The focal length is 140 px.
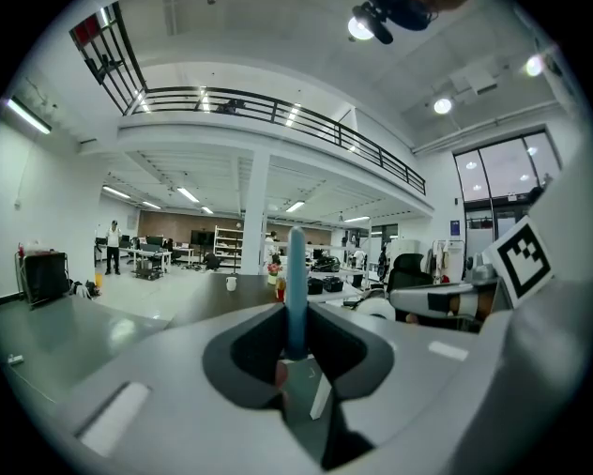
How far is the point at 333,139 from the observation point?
240.6 centimetres

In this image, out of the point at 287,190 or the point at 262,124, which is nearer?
the point at 262,124

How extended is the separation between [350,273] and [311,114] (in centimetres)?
300.4

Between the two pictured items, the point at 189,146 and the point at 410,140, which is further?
the point at 410,140

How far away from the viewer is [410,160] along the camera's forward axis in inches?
147.47

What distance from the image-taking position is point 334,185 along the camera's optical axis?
2684 mm

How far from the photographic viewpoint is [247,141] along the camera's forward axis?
5.248ft

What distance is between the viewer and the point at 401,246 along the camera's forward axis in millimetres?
4298

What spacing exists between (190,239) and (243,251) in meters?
5.383

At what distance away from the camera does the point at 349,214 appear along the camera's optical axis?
5269mm

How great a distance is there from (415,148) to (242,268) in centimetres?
637.9

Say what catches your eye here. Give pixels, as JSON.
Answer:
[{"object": "utility knife", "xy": [295, 280]}]

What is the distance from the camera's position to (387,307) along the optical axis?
0.751 m

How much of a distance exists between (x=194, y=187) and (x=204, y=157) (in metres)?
1.904

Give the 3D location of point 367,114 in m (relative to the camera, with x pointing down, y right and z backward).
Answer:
(-3.399, 1.951, -2.927)

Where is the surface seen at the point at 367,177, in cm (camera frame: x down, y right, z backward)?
(-110.0, 130.6, -234.6)

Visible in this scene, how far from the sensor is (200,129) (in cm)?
136.9

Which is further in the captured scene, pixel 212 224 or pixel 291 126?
pixel 212 224
